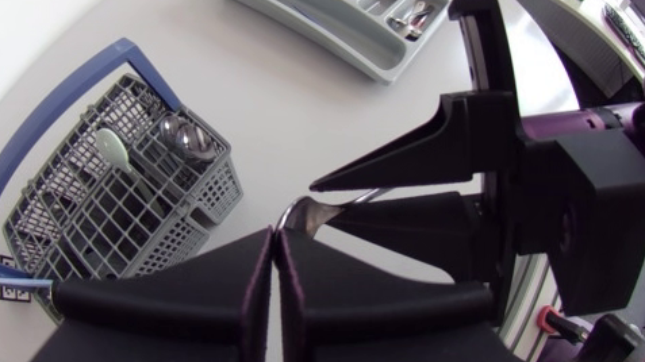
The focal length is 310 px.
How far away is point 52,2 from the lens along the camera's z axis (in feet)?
1.107

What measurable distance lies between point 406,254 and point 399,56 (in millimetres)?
360

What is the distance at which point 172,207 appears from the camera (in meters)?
0.209

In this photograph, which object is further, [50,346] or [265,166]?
[265,166]

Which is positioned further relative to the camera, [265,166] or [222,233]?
[265,166]

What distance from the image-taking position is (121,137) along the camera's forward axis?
0.217m

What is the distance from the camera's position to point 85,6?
41.8cm

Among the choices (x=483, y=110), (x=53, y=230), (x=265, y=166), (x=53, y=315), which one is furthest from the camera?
(x=265, y=166)

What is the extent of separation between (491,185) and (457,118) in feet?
0.138

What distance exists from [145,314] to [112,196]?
8.54 inches

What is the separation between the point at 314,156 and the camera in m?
0.366

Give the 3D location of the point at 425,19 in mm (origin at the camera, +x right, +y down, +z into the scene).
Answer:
(192, -277, 468)

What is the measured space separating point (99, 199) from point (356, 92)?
0.334 m

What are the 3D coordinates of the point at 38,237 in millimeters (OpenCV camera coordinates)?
(-248, 58, 183)

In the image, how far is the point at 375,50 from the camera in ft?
1.416

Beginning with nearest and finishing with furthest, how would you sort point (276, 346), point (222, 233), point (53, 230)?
point (53, 230)
point (276, 346)
point (222, 233)

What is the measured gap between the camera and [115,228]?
0.197 m

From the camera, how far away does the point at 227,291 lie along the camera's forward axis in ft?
0.158

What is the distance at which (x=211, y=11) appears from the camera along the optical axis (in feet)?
1.431

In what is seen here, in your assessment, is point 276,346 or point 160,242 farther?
point 276,346

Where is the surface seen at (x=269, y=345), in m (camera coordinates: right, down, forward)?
(-0.049, 0.175, 0.289)

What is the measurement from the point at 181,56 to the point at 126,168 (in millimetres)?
273

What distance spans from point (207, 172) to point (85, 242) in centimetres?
12.0
